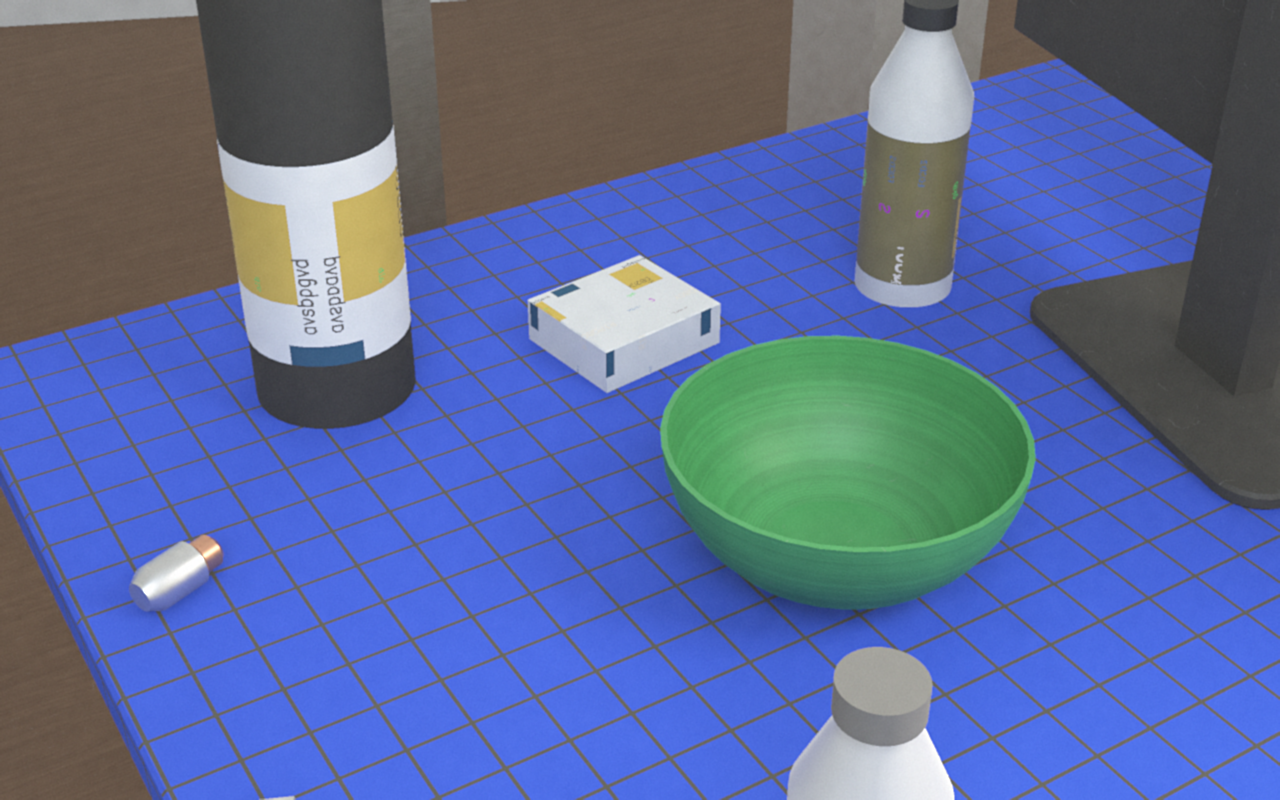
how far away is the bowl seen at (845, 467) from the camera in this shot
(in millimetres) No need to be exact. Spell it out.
eight hundred fifty millimetres
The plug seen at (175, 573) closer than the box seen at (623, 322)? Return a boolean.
true
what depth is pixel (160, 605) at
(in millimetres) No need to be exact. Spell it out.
seven hundred sixty-seven millimetres
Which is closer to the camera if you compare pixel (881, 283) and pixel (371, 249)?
pixel (371, 249)
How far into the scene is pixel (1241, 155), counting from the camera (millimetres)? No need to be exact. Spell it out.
eight hundred sixty-two millimetres
